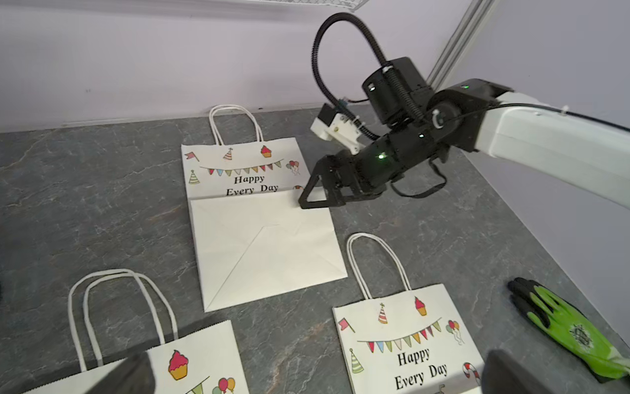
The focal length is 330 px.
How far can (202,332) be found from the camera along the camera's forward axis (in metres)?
0.389

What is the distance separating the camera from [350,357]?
0.441m

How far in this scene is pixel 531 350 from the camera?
535 mm

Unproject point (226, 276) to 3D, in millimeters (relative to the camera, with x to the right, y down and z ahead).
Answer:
(-119, 99, 450)

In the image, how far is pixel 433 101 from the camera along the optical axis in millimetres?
365

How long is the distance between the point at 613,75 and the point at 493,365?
2.378 feet

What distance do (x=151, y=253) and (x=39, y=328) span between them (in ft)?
0.427

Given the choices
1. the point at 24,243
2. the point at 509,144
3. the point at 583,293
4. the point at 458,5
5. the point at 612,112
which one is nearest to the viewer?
the point at 509,144

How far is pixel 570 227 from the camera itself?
664 millimetres

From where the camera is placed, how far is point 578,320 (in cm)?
57.6

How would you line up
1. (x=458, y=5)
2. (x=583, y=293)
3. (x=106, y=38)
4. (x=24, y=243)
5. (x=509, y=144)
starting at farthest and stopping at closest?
(x=458, y=5), (x=583, y=293), (x=106, y=38), (x=24, y=243), (x=509, y=144)

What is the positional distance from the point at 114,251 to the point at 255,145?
28.1cm

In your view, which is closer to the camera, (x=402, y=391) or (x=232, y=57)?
(x=402, y=391)

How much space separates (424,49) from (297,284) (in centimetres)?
62.1

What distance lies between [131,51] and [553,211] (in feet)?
2.703

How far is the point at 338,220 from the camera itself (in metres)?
0.573

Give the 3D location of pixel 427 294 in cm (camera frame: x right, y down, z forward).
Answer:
(17.7, 14.1, 53.4)

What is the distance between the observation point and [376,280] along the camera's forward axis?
20.67 inches

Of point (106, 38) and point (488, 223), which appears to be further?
point (488, 223)

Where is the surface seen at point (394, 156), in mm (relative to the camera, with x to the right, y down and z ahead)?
(98, -48, 416)

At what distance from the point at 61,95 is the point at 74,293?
30.7 cm

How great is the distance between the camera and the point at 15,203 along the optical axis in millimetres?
427

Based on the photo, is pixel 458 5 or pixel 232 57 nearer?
pixel 232 57
